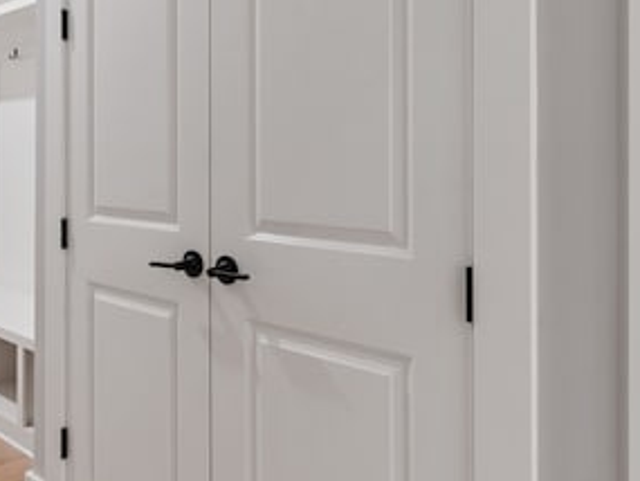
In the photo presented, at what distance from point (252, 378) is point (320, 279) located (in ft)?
0.99

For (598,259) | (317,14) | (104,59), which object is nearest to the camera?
(598,259)

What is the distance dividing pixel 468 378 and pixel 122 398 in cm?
97

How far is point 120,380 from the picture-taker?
1776mm

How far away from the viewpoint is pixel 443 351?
1.23 meters

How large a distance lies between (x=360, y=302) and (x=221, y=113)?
52 centimetres

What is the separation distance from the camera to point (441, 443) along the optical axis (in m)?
1.25

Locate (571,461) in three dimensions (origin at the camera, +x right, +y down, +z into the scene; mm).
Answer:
(357, 320, 1143)

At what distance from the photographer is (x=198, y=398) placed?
160 centimetres

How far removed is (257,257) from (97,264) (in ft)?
1.92

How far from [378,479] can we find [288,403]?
0.22 meters

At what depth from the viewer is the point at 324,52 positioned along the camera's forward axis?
1298mm

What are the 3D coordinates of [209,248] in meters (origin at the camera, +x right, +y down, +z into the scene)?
(-0.26, 0.02, 1.54)

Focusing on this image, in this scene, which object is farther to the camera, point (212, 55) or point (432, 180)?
point (212, 55)

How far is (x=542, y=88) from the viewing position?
110 cm

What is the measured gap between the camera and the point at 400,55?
3.97 feet

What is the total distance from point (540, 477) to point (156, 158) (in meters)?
1.03

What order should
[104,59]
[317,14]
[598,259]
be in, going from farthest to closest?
[104,59] → [317,14] → [598,259]

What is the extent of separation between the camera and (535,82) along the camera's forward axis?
109cm

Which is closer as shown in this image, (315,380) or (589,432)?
(589,432)

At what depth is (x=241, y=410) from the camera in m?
1.52

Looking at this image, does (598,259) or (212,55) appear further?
(212,55)

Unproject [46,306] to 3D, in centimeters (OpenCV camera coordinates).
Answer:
(-84, 21, 195)
